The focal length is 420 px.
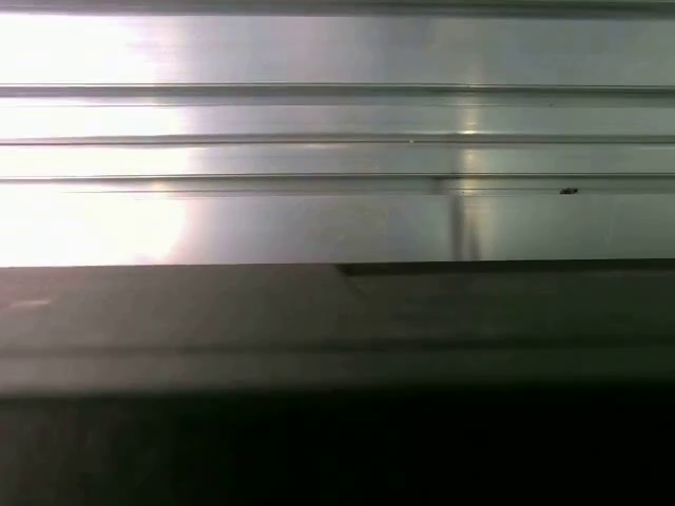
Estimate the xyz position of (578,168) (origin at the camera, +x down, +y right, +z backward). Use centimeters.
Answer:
(-4.3, 11.6, -19.8)

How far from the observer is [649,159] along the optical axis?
0.646 feet

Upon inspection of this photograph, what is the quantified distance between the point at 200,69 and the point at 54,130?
0.07m

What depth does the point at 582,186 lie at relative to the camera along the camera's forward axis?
202mm

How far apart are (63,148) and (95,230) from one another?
3.8 centimetres

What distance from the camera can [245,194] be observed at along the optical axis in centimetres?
19.5

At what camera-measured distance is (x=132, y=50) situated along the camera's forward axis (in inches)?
7.09

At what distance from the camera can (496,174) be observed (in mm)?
197

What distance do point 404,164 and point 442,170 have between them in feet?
0.06

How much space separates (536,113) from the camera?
190mm

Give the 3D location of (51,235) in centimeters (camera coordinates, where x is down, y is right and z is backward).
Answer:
(-1.0, -13.1, -19.1)

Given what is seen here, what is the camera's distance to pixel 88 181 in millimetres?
188

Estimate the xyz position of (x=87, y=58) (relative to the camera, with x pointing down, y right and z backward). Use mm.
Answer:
(-86, -108, -179)

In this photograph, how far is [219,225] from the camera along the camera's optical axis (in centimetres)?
19.6

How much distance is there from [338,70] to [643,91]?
0.464 ft

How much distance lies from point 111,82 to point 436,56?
143 millimetres

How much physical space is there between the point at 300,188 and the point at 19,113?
0.412 ft

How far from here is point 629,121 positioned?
0.19 meters
